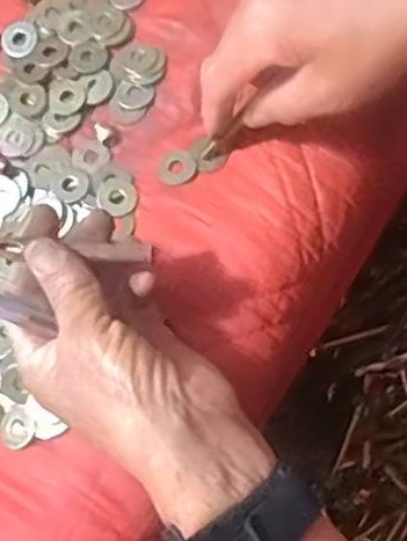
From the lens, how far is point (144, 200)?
400 millimetres

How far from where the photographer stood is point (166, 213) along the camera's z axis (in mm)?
394

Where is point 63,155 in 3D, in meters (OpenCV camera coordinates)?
(-0.078, -0.063, 0.417)

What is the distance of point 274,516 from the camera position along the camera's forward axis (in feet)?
0.88

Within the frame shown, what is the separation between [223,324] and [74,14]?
20.8 centimetres

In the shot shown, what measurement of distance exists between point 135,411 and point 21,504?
11.9 centimetres

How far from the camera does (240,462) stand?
0.28 m

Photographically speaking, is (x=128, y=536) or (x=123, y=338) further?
(x=128, y=536)

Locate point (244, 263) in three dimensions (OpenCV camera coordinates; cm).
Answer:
(2.1, -0.3, 37.4)

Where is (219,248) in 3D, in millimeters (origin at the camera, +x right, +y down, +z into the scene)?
(9, -11, 379)

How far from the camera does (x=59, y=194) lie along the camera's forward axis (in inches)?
15.97

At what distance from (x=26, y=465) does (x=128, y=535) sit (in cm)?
6.3

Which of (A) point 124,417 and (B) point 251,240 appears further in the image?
(B) point 251,240

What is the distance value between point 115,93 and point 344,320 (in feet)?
0.96

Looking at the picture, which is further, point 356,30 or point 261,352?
point 261,352

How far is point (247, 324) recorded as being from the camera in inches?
14.78

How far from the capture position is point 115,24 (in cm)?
43.3

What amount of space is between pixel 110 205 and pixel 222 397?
0.15 meters

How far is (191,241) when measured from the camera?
1.261 ft

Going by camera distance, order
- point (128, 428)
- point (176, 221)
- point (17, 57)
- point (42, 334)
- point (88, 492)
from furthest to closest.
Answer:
point (17, 57), point (176, 221), point (88, 492), point (42, 334), point (128, 428)

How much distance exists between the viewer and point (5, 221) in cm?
40.4

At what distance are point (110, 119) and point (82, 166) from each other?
3.1 cm

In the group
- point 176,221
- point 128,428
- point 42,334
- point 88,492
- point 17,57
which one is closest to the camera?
point 128,428
